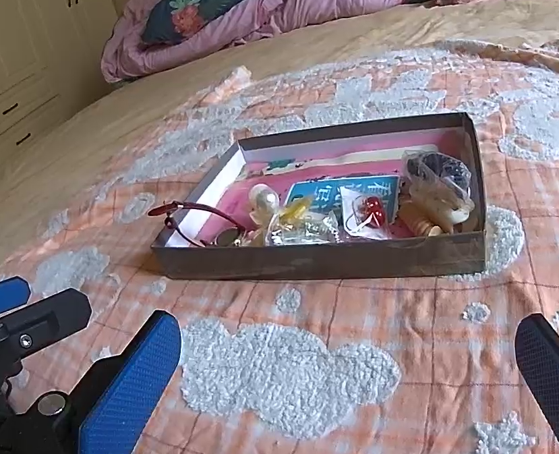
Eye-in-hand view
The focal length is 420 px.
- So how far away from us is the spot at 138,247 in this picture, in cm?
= 47.9
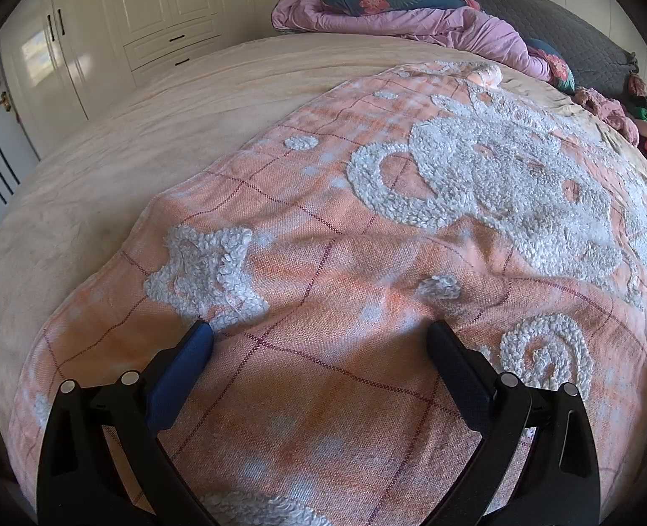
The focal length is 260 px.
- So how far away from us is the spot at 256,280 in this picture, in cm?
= 10.4
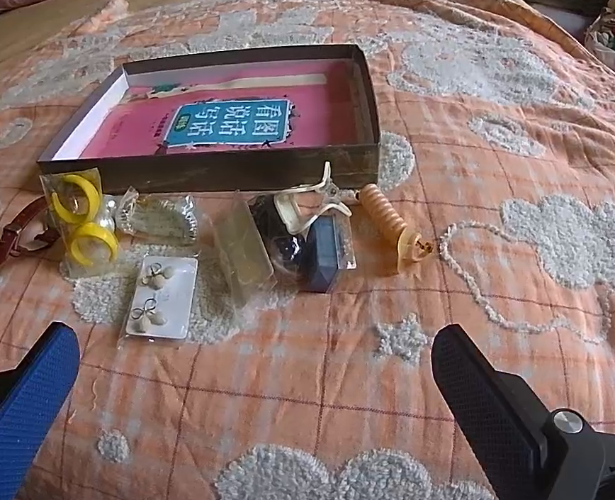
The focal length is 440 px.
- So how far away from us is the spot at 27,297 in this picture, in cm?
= 28.2
